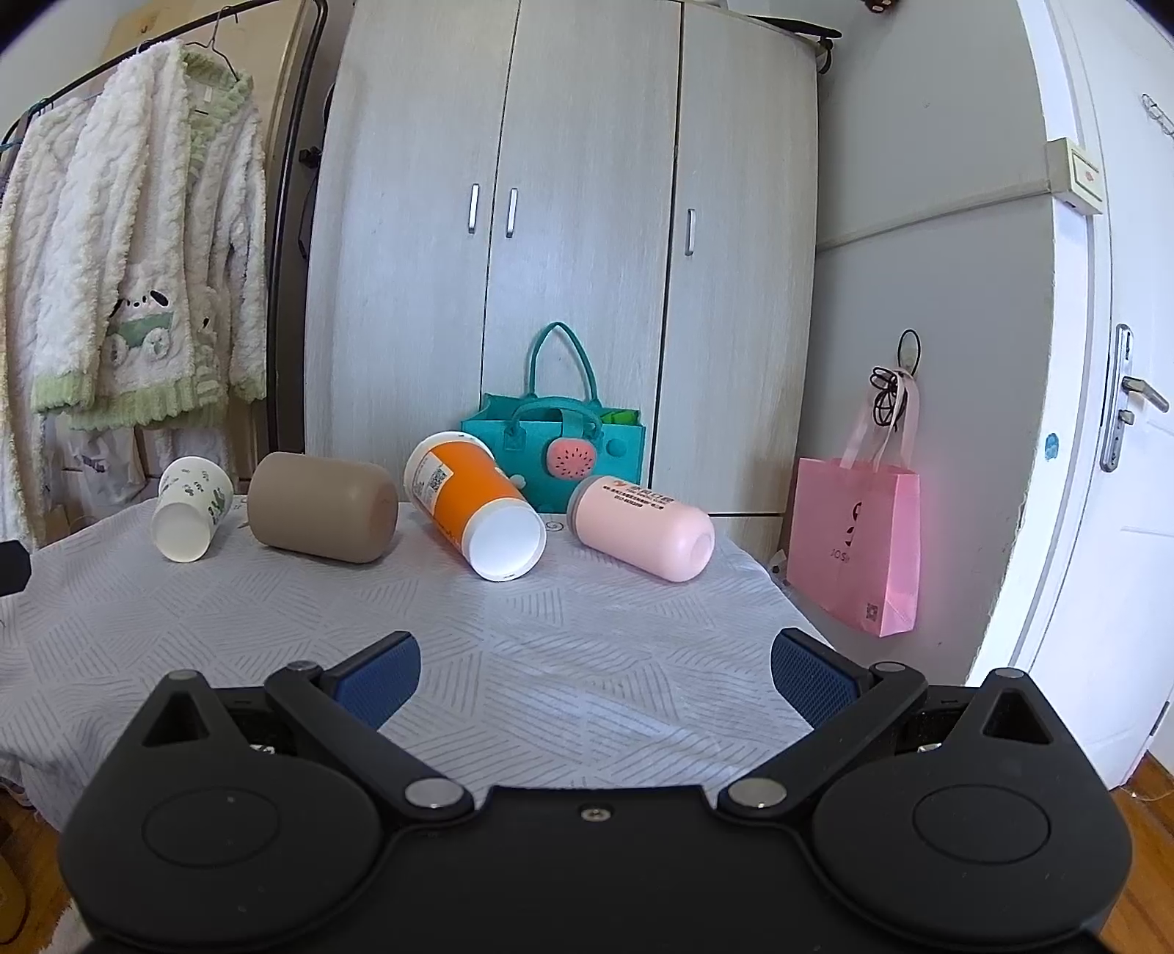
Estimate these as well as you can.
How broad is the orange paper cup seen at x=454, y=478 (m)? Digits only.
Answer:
0.061
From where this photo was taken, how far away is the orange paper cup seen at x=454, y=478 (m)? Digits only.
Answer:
0.399
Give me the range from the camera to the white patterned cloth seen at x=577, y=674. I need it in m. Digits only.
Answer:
0.281
